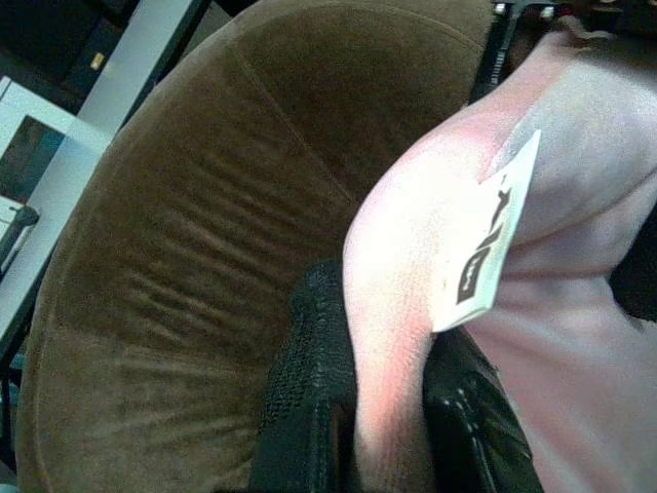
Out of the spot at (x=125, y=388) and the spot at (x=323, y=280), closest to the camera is the spot at (x=323, y=280).
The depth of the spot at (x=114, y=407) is 0.547 metres.
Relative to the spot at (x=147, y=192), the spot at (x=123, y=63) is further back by 0.372 metres.
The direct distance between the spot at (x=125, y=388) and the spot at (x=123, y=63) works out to 0.758 metres.
